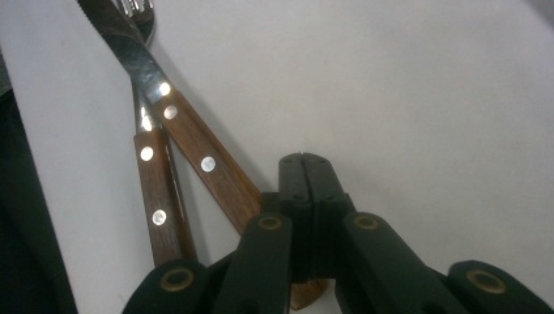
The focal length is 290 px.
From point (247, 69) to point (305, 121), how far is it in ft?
0.115

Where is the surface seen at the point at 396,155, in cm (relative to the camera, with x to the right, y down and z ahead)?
(4.5, -0.1, 10.7)

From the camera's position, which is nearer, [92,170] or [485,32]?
[485,32]

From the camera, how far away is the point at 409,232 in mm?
102

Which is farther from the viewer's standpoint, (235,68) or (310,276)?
(235,68)

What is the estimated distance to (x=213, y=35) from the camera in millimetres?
131

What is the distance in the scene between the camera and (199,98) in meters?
0.127

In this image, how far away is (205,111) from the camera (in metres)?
0.125

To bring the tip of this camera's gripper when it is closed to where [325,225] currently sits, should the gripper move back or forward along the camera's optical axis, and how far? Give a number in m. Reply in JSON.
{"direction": "back", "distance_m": 0.038}

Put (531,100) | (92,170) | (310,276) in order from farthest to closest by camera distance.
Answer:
(92,170) > (531,100) > (310,276)

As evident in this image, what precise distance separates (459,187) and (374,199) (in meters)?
0.030

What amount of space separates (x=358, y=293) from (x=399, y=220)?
51mm

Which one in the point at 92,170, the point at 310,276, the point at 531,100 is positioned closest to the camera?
the point at 310,276

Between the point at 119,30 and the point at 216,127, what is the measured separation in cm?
5.1

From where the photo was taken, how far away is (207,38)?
5.18 inches

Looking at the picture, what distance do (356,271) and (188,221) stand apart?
77 millimetres

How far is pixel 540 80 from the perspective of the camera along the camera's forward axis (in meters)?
0.102

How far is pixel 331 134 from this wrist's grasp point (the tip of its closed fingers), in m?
0.020

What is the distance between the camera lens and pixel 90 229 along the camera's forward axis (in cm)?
12.6

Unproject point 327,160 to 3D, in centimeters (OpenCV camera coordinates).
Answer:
(1.9, 0.1, 10.9)

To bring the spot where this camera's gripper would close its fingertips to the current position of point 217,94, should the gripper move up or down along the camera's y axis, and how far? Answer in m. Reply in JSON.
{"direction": "up", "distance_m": 0.034}

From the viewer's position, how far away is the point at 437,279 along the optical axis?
0.052 metres

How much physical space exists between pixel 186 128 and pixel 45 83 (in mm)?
106

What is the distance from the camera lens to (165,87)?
0.328 ft

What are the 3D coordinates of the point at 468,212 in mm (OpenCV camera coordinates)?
(68, 20, 100)

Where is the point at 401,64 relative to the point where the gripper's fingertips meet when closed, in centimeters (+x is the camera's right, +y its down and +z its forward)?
(4.1, -4.3, 0.0)

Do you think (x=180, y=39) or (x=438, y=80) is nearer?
(x=438, y=80)
